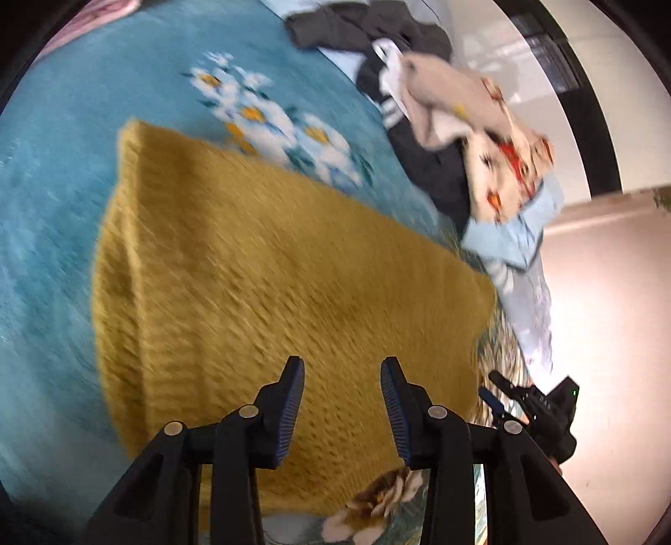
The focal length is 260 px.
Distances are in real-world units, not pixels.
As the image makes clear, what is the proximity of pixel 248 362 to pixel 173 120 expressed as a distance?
0.720 feet

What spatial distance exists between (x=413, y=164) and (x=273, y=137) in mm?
212

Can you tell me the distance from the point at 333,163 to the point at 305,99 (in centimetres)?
10.4

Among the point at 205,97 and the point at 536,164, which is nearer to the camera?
the point at 205,97

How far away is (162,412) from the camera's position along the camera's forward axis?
0.110 metres

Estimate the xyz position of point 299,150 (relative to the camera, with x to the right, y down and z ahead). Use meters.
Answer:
(-0.043, -0.151, 0.239)

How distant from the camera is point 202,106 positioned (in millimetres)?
172

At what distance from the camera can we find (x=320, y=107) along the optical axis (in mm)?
268

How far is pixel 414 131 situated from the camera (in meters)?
0.318

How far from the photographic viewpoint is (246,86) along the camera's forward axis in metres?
0.203

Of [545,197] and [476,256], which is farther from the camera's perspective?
[476,256]

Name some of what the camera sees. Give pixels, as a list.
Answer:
- blue flowered bedspread [55, 168]
- mustard-yellow knit sweater [269, 268]

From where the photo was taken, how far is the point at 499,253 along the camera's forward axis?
376 millimetres

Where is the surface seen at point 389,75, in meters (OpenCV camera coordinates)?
(0.071, -0.312, 0.264)

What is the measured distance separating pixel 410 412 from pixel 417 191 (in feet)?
1.209

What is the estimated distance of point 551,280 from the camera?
2087mm

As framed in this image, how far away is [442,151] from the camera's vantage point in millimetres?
322

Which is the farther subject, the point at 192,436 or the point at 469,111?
the point at 469,111
